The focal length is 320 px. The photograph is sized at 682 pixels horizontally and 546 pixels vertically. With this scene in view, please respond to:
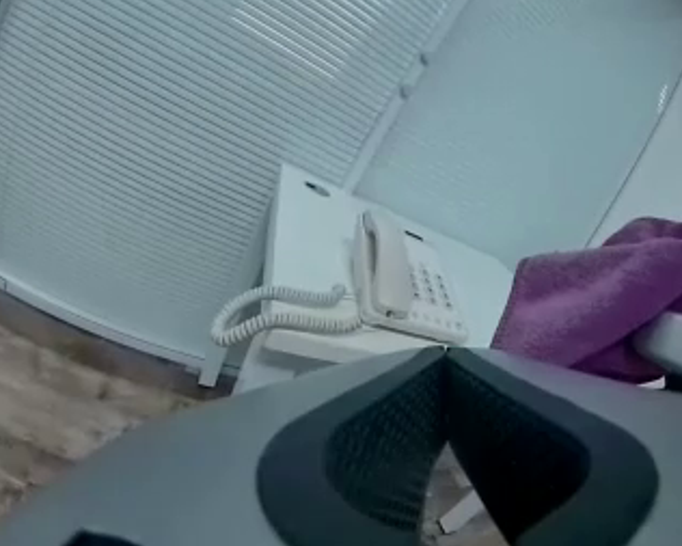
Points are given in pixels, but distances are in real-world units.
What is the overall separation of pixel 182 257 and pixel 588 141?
1407mm

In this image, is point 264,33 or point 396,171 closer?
point 264,33

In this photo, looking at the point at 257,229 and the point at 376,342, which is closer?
the point at 376,342

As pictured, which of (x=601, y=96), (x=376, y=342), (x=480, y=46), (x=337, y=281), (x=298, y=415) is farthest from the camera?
(x=601, y=96)

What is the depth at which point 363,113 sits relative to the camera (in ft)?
2.593

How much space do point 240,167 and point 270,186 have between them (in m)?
0.092

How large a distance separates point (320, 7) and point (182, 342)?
106.8 centimetres

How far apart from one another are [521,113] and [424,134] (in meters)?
0.339

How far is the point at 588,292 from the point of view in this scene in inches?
4.25

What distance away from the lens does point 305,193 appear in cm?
72.5

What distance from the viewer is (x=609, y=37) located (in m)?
0.665

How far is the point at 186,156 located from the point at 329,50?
443mm

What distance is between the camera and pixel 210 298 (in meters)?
1.043

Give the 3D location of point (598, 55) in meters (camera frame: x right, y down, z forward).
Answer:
(0.850, -0.728, 0.703)

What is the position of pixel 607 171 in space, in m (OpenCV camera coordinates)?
(1.055, -0.369, 0.969)

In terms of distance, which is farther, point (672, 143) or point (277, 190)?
point (672, 143)

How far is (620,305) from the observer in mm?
99

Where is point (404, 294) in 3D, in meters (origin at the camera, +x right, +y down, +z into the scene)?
(0.076, 0.028, 0.404)

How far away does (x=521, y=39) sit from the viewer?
68.4 centimetres

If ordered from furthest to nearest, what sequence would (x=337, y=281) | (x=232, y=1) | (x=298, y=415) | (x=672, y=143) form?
(x=672, y=143) > (x=232, y=1) > (x=337, y=281) > (x=298, y=415)

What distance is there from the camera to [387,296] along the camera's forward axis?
38.8 centimetres

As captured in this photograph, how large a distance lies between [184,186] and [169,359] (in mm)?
603

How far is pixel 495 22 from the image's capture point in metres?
0.658
